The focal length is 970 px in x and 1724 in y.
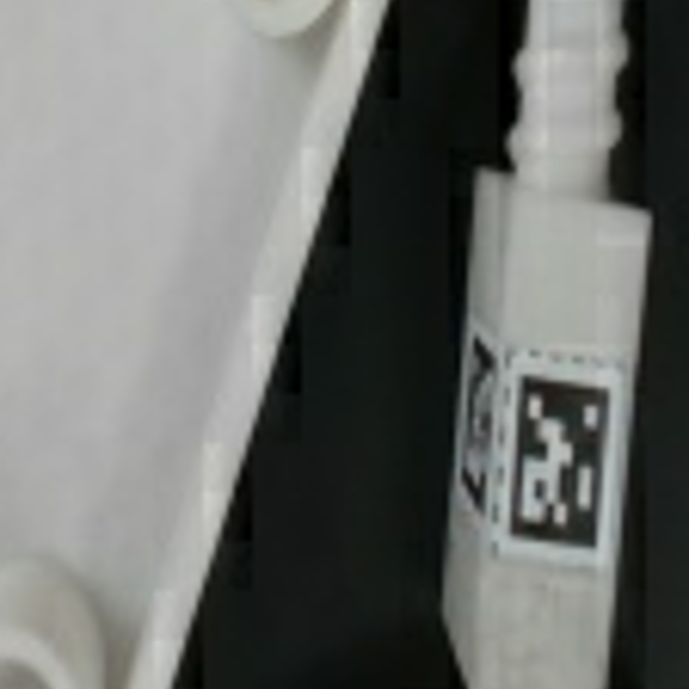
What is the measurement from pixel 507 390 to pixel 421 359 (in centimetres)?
3.2

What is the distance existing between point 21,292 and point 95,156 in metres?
0.023

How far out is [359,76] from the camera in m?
0.192

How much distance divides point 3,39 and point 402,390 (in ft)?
0.326

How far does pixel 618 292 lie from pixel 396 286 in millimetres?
52

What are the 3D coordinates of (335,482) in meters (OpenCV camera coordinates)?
(-0.002, 0.019, 0.230)

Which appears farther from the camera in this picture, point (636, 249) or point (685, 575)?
point (685, 575)

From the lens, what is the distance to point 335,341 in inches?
8.94

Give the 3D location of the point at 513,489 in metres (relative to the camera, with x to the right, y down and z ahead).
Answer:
(0.036, 0.017, 0.205)

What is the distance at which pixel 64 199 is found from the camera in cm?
21.5

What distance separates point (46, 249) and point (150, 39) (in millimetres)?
35

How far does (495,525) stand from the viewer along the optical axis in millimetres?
205

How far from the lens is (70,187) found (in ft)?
0.705

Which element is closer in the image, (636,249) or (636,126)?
(636,249)

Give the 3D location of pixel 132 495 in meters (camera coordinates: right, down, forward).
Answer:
(-0.048, 0.019, 0.223)

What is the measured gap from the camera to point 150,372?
221mm

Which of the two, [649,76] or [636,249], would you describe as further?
[649,76]

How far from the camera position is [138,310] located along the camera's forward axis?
219 millimetres

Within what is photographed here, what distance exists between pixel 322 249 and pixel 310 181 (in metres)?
0.033

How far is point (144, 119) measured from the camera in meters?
0.215

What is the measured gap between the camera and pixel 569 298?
0.202 m
